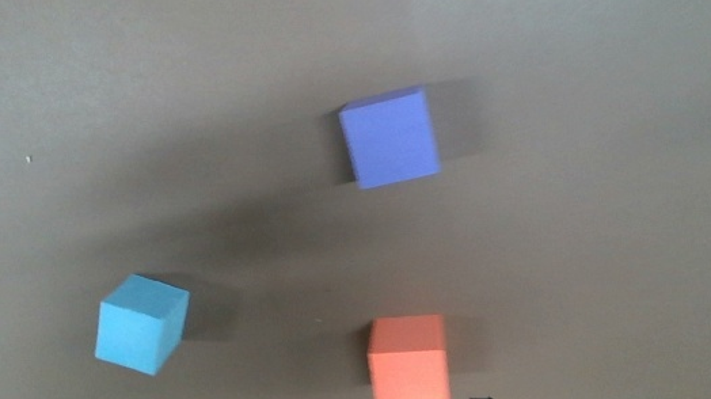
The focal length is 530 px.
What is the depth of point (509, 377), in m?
0.508
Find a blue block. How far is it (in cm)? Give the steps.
Location: (143, 316)
Edge pixels: (126, 367), (153, 282)
Span in pixels = sqrt((153 - 126)**2 + (367 - 282)**2) = 89 px
True span ~ 8.1 cm
Depth = focal length * true span / span in pixels = 530 * 8.1 / 89 = 48.2 cm
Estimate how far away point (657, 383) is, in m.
0.490
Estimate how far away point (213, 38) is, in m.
0.428
